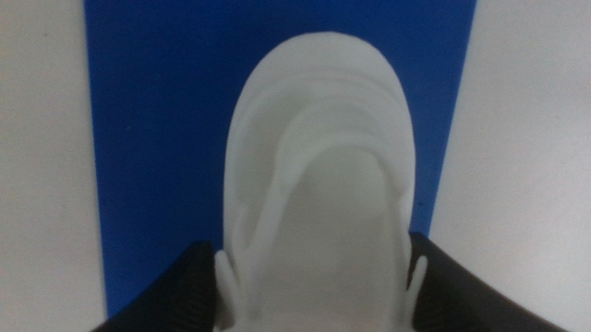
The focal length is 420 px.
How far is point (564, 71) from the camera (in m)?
0.115
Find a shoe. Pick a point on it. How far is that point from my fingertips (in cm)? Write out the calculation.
Where the fingertips would meet: pixel (313, 268), depth ≈ 11.9 cm
Shoe: pixel (312, 261), depth ≈ 12.3 cm
Forward = object depth - fingertip depth = 12.3 - 11.9 = 0.4 cm
Right of the fingertips ≈ 0.0 cm
Down from the fingertips ≈ -0.1 cm
Straight-line distance = sqrt(forward^2 + right^2 + down^2) = sqrt(0.4^2 + 0.0^2 + (-0.1)^2) = 0.4 cm
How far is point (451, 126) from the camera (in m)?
0.118
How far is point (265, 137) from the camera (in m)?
0.115
